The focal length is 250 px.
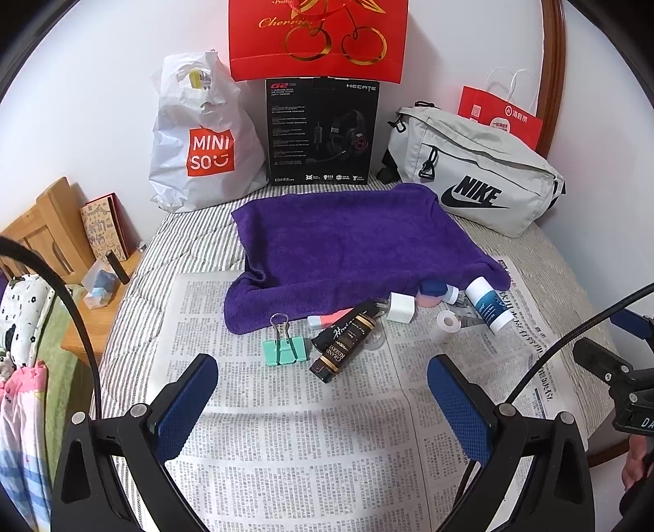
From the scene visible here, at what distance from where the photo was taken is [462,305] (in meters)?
0.303

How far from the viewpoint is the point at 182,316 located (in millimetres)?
277

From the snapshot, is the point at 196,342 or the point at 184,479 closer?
the point at 184,479

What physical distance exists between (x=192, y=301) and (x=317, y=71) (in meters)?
0.427

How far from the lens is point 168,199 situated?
409mm

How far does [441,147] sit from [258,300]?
1.385 ft

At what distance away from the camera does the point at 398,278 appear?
283mm

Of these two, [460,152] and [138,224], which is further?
[138,224]

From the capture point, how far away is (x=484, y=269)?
0.304 metres

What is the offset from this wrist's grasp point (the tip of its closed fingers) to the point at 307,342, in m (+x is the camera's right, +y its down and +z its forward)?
(-0.017, 0.028, 0.137)

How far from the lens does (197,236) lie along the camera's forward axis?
1.278 feet

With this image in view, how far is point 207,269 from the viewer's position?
1.114 ft

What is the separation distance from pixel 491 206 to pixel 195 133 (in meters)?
0.558

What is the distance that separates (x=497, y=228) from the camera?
1.380ft

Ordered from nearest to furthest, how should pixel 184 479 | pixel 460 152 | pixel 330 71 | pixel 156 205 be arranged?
pixel 184 479 → pixel 330 71 → pixel 460 152 → pixel 156 205

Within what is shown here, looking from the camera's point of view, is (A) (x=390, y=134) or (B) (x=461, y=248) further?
(A) (x=390, y=134)

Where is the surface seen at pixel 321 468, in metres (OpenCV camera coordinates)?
(-0.001, 0.157, 0.173)

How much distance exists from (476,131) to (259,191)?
1.530 ft

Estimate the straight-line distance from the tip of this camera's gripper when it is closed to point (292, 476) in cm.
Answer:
13.7

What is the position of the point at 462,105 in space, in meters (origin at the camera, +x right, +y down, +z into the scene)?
(0.342, -0.438, 0.428)

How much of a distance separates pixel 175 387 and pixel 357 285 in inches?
8.83

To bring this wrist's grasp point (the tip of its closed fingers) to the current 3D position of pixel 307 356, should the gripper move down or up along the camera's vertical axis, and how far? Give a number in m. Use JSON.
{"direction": "down", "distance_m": 0.041}

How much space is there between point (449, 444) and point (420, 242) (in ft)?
0.976

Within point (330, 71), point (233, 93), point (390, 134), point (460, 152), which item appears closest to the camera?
point (233, 93)

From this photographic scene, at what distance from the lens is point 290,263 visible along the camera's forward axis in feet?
1.112

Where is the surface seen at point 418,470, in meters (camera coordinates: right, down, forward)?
(0.086, 0.168, 0.169)

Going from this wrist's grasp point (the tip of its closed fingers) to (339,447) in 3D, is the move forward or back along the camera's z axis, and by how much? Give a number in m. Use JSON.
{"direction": "forward", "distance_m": 0.055}
